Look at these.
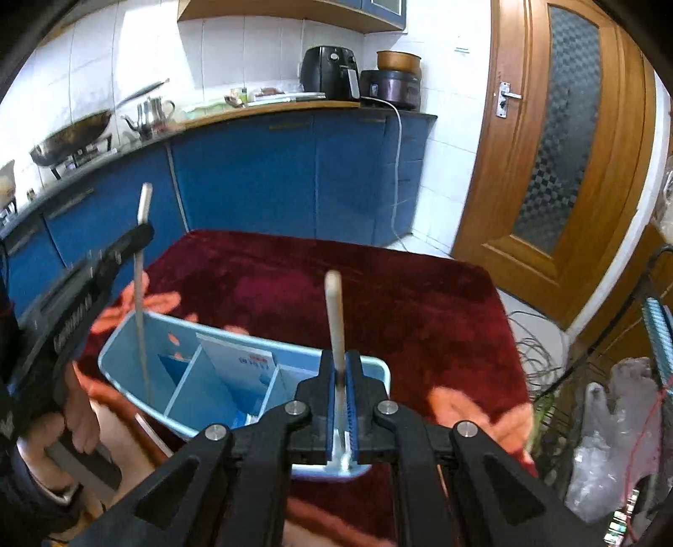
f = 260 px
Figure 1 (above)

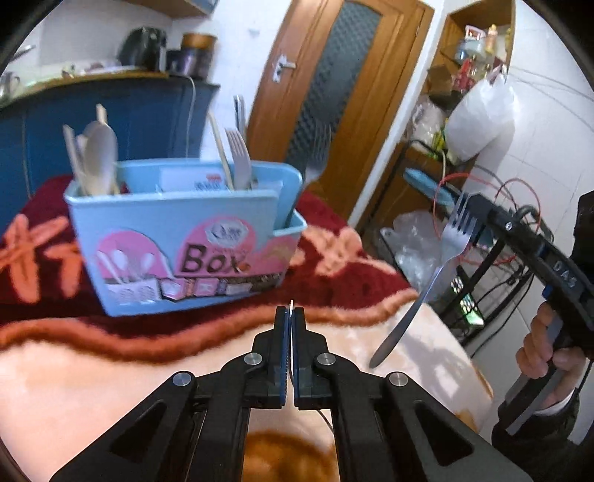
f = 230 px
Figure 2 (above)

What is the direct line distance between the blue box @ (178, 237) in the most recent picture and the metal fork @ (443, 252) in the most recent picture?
about 194 millimeters
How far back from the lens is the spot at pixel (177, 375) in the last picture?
about 62 millimeters
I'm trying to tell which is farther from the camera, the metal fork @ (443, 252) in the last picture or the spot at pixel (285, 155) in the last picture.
the spot at pixel (285, 155) in the last picture
